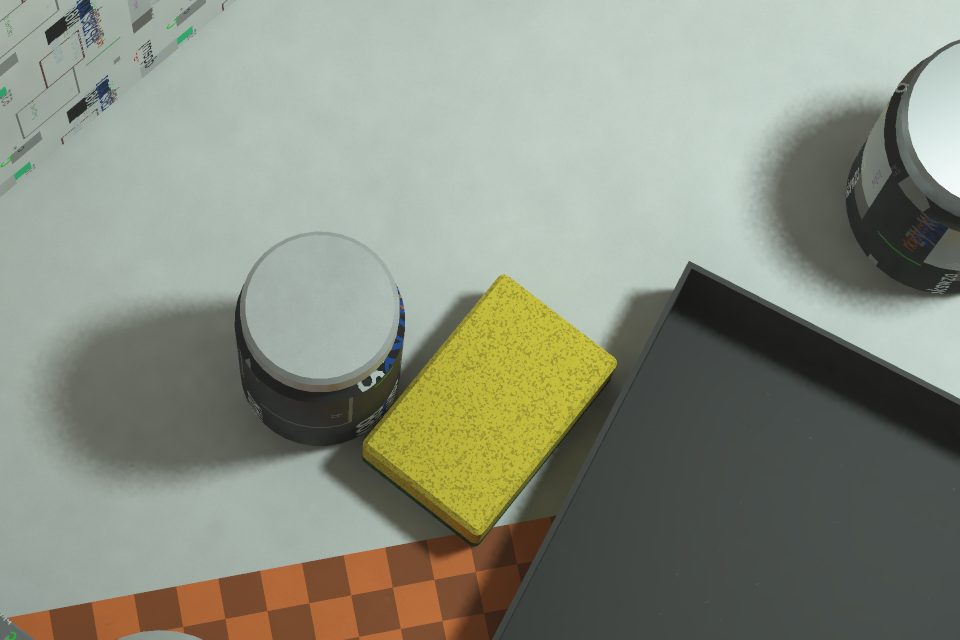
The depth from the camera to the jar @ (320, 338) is 99.9 cm.
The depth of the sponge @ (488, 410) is 106.9 cm.
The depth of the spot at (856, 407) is 110.2 cm.
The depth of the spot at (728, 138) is 113.4 cm.
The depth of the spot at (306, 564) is 107.6 cm.
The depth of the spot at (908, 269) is 109.7 cm.
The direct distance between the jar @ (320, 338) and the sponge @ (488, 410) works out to 9.8 cm.
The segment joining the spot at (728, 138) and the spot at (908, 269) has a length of 9.6 cm.
